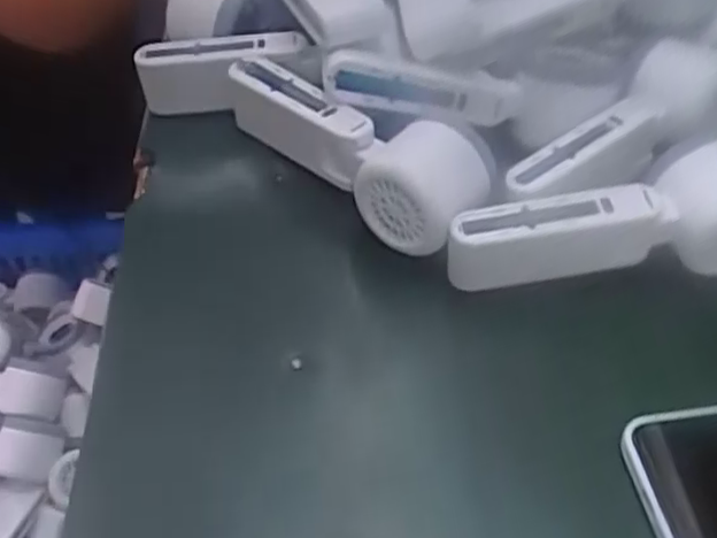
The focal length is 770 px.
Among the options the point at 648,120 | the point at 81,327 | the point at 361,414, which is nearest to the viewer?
the point at 361,414

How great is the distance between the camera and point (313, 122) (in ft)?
1.32

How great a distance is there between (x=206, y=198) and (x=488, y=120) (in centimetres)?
16.1

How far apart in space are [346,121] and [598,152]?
129mm

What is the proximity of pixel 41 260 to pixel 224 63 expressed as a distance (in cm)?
49.8

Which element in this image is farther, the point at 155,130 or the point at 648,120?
the point at 155,130

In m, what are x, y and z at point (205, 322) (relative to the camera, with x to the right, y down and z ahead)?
(-0.078, 0.027, 0.391)

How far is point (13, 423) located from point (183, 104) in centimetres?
39.0

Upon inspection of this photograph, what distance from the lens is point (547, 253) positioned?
0.38 metres

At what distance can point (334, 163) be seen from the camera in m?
0.41

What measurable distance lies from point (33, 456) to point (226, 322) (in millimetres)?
414

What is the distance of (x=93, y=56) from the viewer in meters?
0.49

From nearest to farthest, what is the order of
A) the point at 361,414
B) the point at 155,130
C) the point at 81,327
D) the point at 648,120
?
the point at 361,414 < the point at 648,120 < the point at 155,130 < the point at 81,327

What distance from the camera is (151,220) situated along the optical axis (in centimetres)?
42.1

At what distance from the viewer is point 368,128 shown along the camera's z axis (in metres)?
0.41

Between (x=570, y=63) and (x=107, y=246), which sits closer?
(x=570, y=63)

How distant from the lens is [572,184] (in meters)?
0.38

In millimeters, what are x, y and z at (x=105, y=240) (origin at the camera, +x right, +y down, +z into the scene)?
(-267, -30, 813)

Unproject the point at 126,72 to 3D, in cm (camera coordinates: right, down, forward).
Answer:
(-13.5, -11.4, 45.1)

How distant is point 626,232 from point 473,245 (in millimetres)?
76

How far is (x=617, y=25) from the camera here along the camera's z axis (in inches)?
17.31

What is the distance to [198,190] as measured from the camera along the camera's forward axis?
42.9cm

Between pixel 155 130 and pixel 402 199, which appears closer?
pixel 402 199
